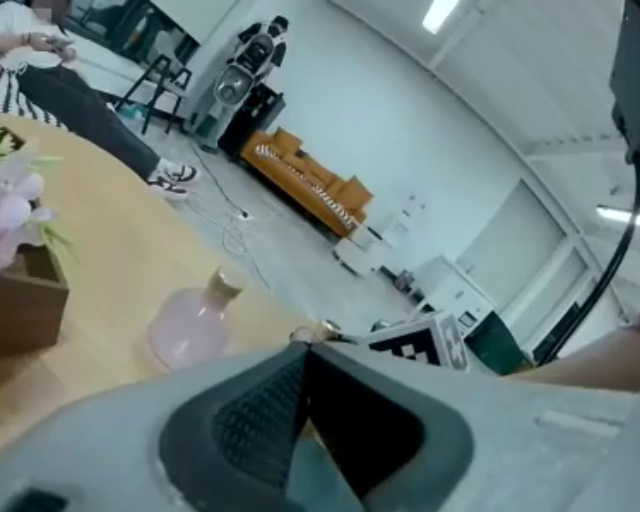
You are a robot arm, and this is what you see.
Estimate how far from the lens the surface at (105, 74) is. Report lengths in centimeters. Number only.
130.8

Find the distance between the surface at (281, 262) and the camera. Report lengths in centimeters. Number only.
173.6

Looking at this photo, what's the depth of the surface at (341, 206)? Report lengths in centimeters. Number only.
308.7

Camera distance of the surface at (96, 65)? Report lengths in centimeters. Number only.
119.4

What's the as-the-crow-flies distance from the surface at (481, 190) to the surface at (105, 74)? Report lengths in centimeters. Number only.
460.0

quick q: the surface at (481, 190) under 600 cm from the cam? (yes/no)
yes

